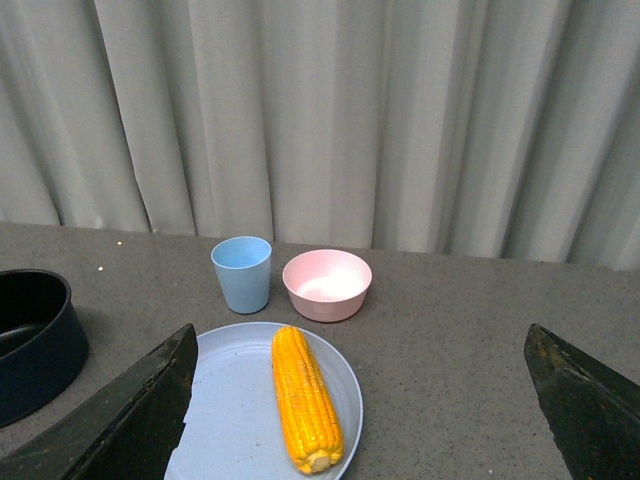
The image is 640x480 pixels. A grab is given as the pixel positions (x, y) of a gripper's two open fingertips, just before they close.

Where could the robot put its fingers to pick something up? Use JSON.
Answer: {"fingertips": [[209, 287], [280, 275]]}

